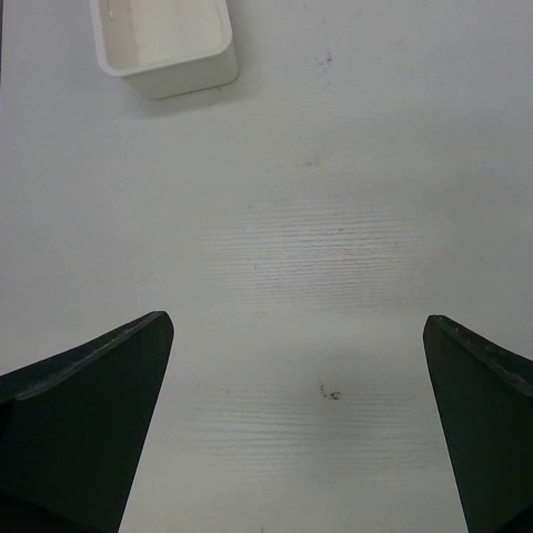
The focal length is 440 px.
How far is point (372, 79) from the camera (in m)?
0.358
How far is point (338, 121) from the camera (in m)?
0.356
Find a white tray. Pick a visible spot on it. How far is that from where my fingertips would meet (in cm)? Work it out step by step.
Where the fingertips would meet: at (297, 323), depth ≈ 14.9 cm
White tray: at (170, 49), depth ≈ 37.0 cm
Ahead = object depth - fingertip depth = 37.0 - 14.9 = 22.1 cm
Right of the fingertips ≈ -11.8 cm
Down from the fingertips ≈ -21.0 cm
Distance = sqrt(ahead^2 + right^2 + down^2) = sqrt(22.1^2 + (-11.8)^2 + (-21.0)^2) = 32.7 cm
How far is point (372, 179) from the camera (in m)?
0.350
